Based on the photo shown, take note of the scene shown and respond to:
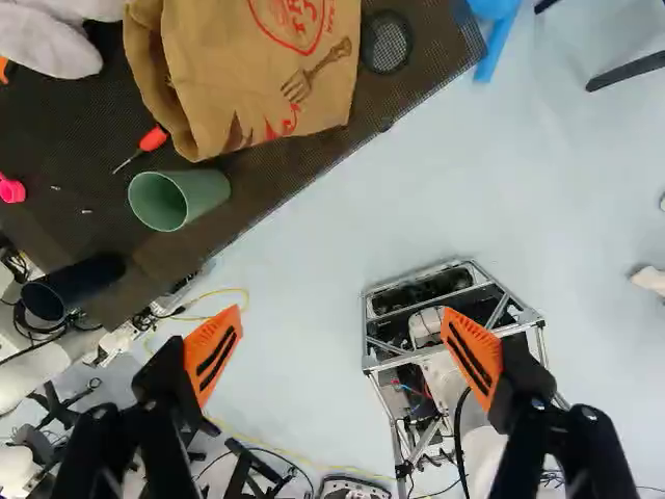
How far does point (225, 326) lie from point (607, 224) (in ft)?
5.241

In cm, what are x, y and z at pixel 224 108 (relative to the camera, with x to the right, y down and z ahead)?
(-9.8, -12.7, 20.6)

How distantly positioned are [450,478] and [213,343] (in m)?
2.673

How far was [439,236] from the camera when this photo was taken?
1.174 meters

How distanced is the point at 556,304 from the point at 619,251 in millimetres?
363

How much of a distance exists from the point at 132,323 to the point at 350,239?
3.175 feet

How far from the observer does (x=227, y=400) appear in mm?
1696

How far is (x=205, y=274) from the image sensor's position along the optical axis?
1.326 metres

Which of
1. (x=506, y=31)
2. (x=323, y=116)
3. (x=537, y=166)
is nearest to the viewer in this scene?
(x=323, y=116)

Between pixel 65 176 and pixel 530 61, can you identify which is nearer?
pixel 65 176

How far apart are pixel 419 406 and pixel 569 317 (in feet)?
3.298

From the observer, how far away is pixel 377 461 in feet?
6.019

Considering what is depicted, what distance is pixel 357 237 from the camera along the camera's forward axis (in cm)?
120.1

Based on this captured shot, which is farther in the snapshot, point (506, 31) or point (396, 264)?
point (396, 264)

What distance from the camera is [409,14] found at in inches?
15.46

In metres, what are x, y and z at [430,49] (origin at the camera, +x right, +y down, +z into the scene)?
(0.148, -0.354, 0.409)

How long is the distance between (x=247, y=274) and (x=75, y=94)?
3.086 ft

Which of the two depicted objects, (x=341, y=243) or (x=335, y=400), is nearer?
(x=341, y=243)

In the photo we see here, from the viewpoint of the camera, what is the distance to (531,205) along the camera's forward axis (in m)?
1.091

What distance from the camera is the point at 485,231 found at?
3.768 feet

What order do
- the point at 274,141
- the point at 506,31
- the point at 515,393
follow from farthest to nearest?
the point at 506,31 > the point at 274,141 > the point at 515,393

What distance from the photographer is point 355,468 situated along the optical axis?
1881 mm

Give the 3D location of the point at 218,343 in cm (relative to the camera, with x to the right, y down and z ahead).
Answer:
(-7.2, 4.8, 14.5)
